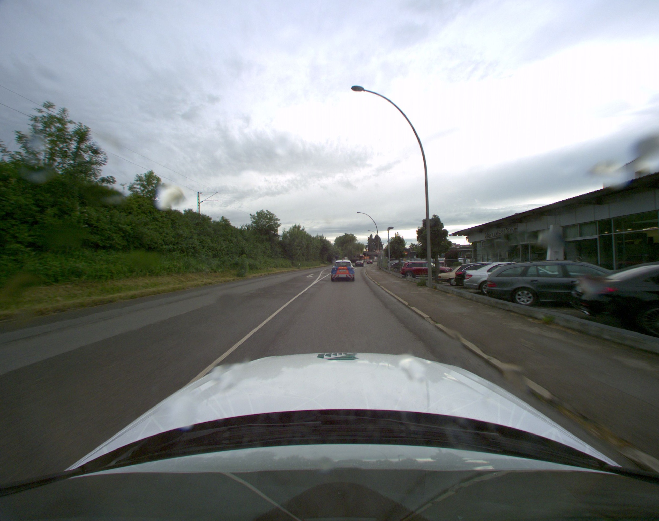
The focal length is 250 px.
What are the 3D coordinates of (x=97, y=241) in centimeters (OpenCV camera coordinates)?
(-1133, -81, 1180)

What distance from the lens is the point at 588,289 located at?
18.2 ft

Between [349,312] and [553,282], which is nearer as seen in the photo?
[349,312]

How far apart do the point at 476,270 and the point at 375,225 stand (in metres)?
32.6

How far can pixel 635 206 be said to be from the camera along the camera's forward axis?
1378 centimetres

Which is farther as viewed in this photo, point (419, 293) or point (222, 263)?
point (222, 263)

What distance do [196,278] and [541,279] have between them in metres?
18.0

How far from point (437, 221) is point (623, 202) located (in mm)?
10051

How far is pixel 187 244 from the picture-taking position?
18.0m

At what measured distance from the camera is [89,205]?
42.4ft

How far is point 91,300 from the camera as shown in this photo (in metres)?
8.54

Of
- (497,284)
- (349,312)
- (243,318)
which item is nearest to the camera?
(243,318)

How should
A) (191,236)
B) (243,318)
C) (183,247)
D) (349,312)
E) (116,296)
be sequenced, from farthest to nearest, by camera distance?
1. (191,236)
2. (183,247)
3. (116,296)
4. (349,312)
5. (243,318)

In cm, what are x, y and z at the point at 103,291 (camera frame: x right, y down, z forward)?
(-957, 133, 1022)

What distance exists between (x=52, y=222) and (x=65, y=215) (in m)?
1.74

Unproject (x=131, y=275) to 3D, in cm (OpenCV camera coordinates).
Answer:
(-1003, 81, 1222)

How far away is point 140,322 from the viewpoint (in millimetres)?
5982

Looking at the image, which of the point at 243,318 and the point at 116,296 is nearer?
the point at 243,318

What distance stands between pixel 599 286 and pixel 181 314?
10.2 m

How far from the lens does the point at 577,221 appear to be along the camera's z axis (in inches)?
686

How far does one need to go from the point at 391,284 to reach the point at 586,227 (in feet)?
49.1

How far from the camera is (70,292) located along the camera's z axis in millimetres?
9136

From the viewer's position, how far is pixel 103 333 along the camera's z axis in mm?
5095
